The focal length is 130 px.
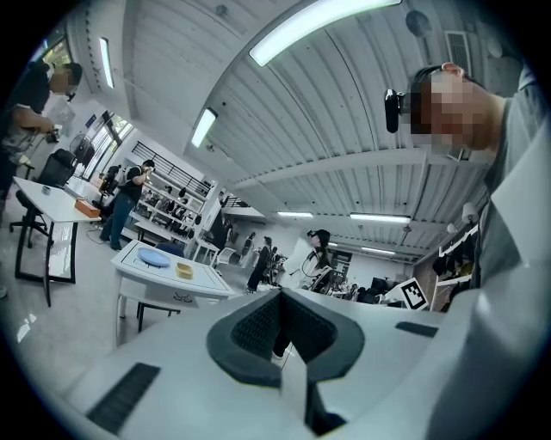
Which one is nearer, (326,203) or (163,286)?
(163,286)

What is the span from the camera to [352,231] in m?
4.007

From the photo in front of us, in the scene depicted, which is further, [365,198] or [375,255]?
[375,255]

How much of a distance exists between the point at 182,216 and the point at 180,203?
3.165 feet

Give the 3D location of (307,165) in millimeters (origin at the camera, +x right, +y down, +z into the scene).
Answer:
(539, -1009, 2128)

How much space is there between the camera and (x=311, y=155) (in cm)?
198.1

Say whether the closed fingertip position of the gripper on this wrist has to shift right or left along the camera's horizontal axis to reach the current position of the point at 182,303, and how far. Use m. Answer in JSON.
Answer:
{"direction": "left", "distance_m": 0.658}

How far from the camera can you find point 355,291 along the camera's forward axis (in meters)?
3.719

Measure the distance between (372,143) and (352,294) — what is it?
4.362m

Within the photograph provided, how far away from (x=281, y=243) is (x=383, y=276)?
4340 mm

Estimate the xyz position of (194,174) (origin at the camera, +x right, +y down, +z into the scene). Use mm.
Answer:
(-4375, -2604, 5973)

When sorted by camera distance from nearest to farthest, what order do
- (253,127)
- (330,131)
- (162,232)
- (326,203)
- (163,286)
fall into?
(163,286) < (330,131) < (253,127) < (162,232) < (326,203)

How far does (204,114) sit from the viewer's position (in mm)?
1362

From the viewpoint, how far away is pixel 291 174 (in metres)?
2.431

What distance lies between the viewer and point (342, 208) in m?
3.063

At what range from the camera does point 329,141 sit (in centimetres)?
161.4

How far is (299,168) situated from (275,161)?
0.540 meters

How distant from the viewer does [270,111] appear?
146.7cm

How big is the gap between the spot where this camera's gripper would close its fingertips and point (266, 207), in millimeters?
4847

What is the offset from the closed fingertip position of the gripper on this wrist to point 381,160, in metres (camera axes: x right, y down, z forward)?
(1.371, -0.882, 1.228)

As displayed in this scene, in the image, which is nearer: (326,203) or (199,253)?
(326,203)

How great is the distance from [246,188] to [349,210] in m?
3.100

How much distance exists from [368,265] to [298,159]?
195.49 inches

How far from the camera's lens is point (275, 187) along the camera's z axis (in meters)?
3.393

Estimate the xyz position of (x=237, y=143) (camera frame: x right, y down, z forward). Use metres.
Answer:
(-0.792, -1.587, 2.306)

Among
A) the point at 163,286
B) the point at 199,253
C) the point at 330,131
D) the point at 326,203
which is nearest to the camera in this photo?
the point at 163,286

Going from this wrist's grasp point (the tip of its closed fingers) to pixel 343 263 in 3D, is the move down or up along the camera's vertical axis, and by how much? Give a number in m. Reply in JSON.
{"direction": "down", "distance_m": 1.589}
